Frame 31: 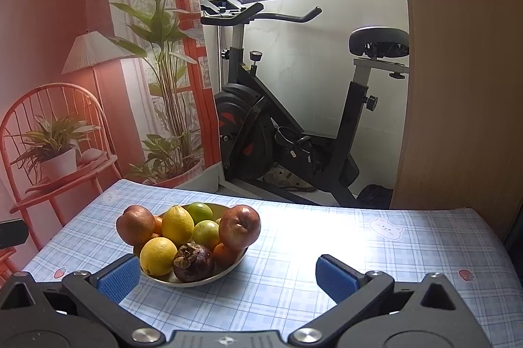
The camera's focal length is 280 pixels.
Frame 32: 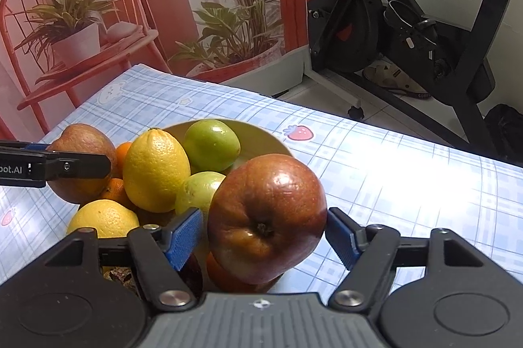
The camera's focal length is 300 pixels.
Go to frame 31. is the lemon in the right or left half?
left
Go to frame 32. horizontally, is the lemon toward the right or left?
left
